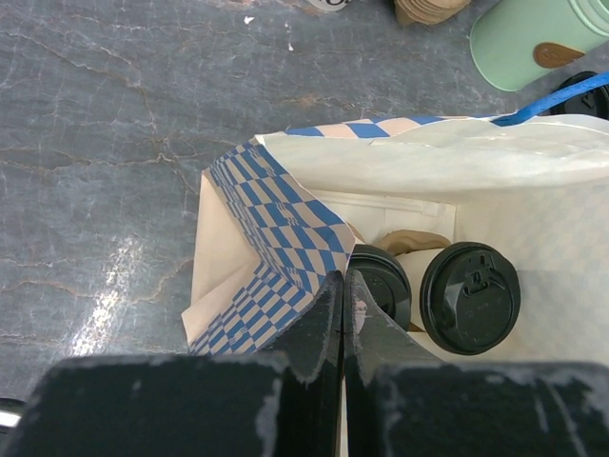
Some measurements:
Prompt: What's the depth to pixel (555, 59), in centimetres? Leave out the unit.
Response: 41.9

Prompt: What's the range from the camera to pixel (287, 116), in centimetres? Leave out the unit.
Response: 41.4

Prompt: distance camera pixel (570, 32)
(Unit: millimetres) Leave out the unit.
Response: 381

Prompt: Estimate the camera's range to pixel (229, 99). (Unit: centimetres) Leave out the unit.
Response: 40.0

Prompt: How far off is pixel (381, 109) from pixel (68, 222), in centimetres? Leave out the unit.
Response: 31.6

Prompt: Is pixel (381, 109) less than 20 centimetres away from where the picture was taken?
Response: nope

